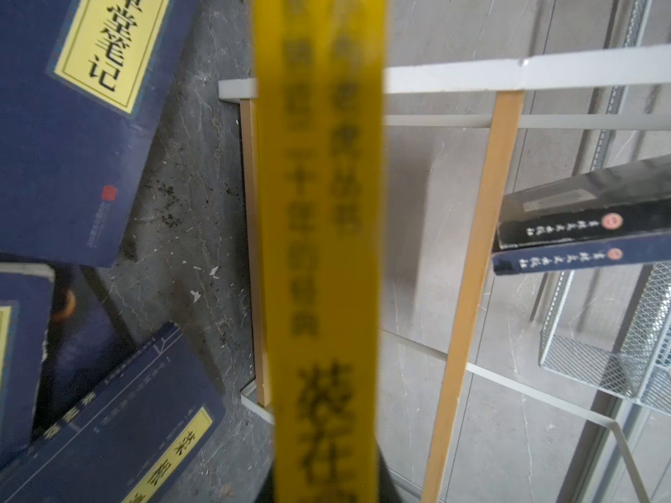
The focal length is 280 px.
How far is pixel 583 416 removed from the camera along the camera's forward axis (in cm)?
32.3

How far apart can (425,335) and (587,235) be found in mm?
446

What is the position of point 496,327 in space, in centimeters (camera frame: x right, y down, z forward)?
(27.0, 12.1, 47.8)

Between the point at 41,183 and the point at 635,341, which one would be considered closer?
the point at 41,183

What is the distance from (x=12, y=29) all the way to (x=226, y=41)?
0.446ft

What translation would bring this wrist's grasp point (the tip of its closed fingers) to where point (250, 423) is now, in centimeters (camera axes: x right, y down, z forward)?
(-10.0, 14.3, 24.4)

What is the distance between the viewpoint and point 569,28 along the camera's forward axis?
0.367 m

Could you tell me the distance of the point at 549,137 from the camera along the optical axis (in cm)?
39.7

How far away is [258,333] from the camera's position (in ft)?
0.897

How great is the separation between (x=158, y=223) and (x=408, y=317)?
1.513ft

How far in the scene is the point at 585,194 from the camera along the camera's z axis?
5.84 inches

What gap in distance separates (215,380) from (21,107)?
0.240 metres

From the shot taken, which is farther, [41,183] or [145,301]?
[145,301]

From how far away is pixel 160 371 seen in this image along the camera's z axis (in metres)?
0.187

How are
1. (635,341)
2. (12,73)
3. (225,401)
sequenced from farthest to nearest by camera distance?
(635,341), (225,401), (12,73)

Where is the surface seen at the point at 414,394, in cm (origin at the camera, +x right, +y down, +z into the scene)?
(16.0, 27.5, 58.0)

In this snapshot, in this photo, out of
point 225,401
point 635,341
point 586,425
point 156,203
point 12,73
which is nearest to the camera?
point 12,73

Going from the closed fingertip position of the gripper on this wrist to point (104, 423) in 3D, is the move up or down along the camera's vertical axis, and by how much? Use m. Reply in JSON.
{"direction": "down", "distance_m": 0.044}

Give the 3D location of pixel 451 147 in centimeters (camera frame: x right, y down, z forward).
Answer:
(18.6, -15.6, 45.6)

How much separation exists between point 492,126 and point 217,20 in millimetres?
210

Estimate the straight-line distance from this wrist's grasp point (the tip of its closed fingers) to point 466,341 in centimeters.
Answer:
10.7

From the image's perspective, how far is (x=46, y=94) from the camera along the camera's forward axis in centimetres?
12.4

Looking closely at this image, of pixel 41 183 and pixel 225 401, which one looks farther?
pixel 225 401

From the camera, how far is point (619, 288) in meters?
0.389

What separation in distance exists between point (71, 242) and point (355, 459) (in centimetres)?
16.3

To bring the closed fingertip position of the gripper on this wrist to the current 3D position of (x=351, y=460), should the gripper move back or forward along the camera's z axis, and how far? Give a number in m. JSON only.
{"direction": "back", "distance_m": 0.050}

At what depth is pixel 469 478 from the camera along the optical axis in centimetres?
56.0
